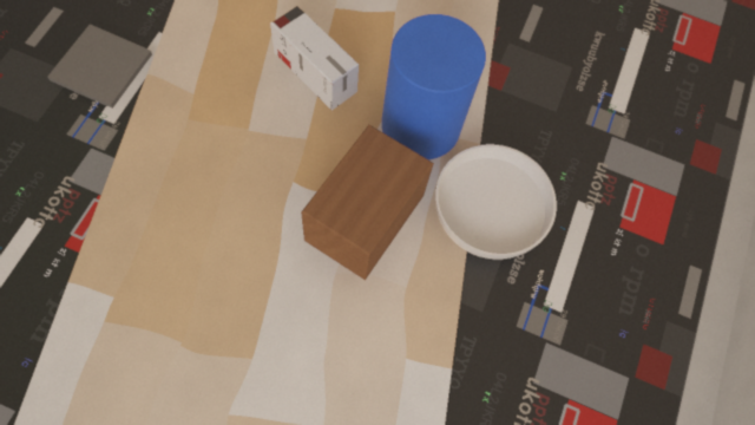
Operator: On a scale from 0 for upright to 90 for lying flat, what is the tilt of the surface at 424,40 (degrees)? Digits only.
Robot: 90
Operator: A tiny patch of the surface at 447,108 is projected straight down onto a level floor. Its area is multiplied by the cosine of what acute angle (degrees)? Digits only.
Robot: 90
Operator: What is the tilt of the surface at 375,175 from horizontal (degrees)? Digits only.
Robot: 0
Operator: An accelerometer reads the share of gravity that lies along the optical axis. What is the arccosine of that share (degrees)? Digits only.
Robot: 23
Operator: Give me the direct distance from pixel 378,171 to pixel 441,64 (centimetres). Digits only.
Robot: 7.2
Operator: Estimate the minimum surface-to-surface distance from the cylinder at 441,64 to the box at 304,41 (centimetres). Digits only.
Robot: 2.4
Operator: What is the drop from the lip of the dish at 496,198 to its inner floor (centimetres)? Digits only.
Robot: 1.2
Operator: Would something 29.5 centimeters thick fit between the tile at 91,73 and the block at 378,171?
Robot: Nope.
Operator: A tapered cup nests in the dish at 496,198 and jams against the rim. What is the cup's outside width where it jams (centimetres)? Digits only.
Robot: 7.6
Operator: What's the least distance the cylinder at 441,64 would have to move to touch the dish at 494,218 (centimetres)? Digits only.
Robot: 1.0
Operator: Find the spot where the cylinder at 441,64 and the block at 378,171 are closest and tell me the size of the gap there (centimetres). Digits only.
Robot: 1.8
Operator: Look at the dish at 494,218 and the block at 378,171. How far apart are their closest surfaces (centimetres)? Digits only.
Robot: 0.6
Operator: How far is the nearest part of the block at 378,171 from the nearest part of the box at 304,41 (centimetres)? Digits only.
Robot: 4.5
